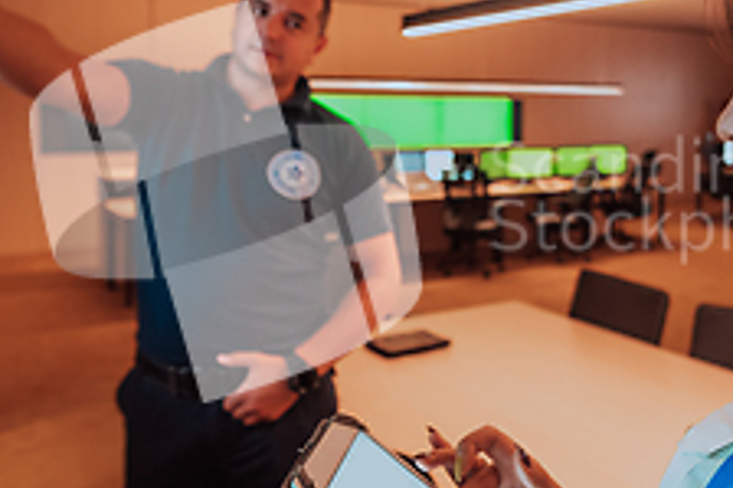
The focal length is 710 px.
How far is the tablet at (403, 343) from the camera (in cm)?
255.7
